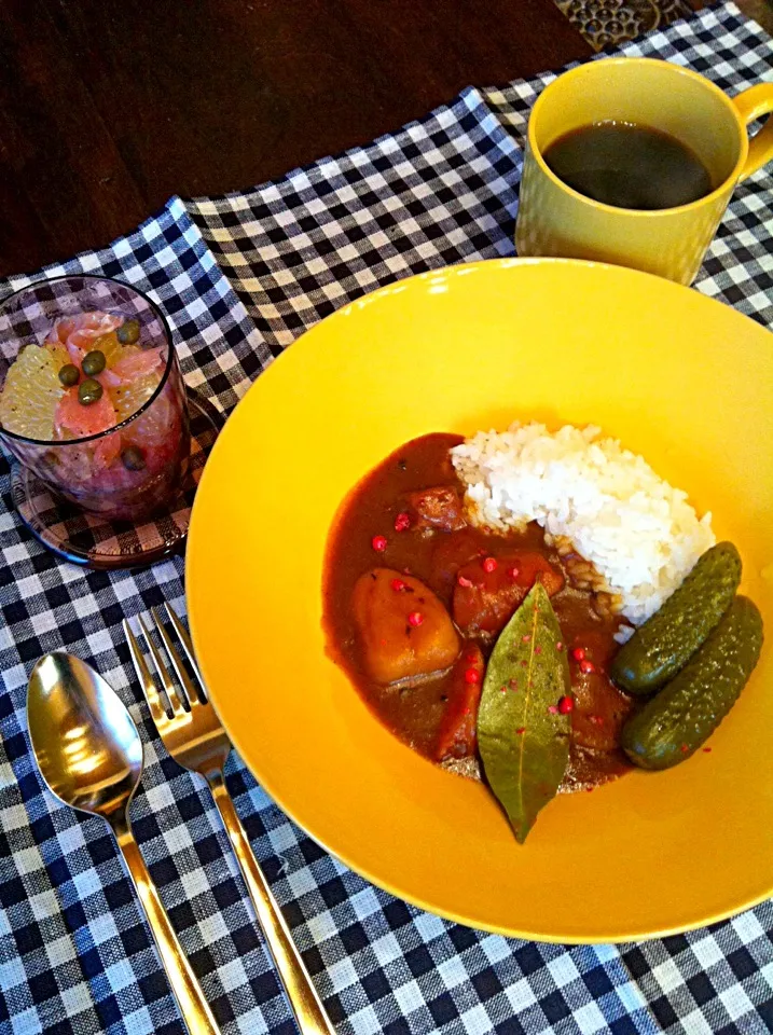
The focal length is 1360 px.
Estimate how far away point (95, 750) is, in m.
0.452
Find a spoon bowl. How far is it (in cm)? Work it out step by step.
Position in the image: (83, 736)
Edges: (46, 654), (115, 818)
Size in pixels = √((115 - 46)² + (818 - 654)²) = 178 px
Actual size ≈ 5.9 cm
Depth = focal length · actual size / size in pixels = 1360 · 5.9 / 178 = 45.1 cm
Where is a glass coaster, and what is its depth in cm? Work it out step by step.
Position in the image: (116, 535)
Edges: (41, 541), (222, 425)
Size in pixels = √((222 - 41)² + (541 - 425)²) = 215 px
Actual size ≈ 7.8 cm
Depth = focal length · actual size / size in pixels = 1360 · 7.8 / 215 = 49.3 cm
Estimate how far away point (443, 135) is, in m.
0.612
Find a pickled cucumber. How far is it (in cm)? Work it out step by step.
Position in the image: (698, 693)
Edges: (639, 764), (758, 611)
Size in pixels = √((758 - 639)² + (764 - 611)²) = 194 px
Actual size ≈ 6.2 cm
Depth = focal length · actual size / size in pixels = 1360 · 6.2 / 194 = 43.5 cm
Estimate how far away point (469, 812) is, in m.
0.429
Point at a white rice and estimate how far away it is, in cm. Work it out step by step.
Position in the image: (587, 506)
Edges: (466, 441), (694, 562)
Size in pixels = √((694 - 466)² + (562 - 441)²) = 258 px
Actual size ≈ 9.4 cm
Depth = focal length · actual size / size in pixels = 1360 · 9.4 / 258 = 49.6 cm
